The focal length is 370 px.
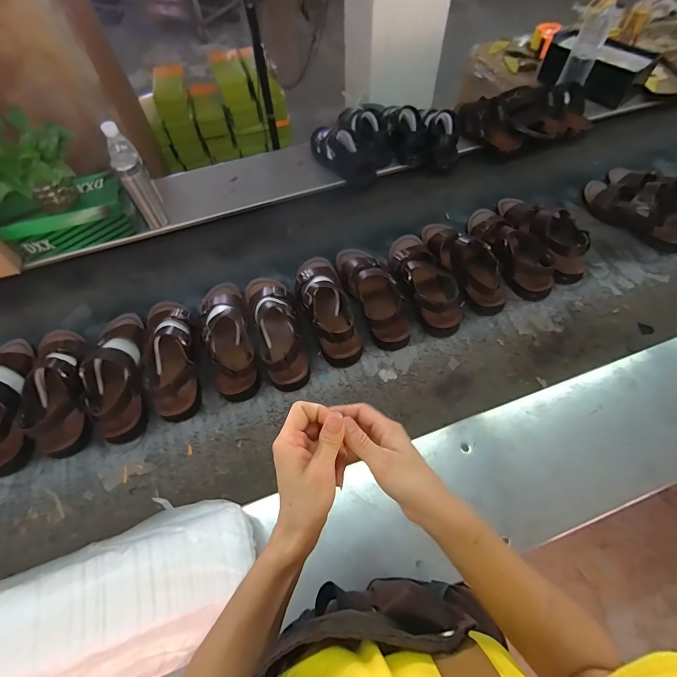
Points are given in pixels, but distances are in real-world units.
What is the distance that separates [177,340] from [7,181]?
47.3 cm

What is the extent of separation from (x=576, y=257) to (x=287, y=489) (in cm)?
84.7

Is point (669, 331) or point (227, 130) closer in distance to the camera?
point (669, 331)

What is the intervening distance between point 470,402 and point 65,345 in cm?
84.2

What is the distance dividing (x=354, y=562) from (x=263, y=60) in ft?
5.798

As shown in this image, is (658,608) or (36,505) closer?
(36,505)

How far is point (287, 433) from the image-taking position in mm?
320

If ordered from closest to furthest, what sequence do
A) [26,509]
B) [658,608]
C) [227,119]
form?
[26,509], [658,608], [227,119]

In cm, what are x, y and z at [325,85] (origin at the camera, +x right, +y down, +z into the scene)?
(-8.2, -165.5, 242.0)

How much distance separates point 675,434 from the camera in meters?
0.675

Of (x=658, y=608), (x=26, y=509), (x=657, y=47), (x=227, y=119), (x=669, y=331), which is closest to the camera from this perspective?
(x=26, y=509)

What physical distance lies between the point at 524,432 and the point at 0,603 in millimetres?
826

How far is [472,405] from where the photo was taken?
727 mm

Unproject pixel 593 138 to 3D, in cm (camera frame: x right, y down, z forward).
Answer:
(76.2, -59.6, 110.6)

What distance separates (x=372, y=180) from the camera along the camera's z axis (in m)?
1.058

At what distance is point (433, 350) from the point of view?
2.666 ft

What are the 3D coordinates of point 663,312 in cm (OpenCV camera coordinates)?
(72.2, -5.9, 82.3)

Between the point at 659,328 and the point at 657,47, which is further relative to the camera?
the point at 657,47

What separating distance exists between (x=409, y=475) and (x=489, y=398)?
0.477 metres

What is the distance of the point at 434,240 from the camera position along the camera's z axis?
2.964ft

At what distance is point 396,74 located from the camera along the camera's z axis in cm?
200.2

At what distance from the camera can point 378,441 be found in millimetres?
344

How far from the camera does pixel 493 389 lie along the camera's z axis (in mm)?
742
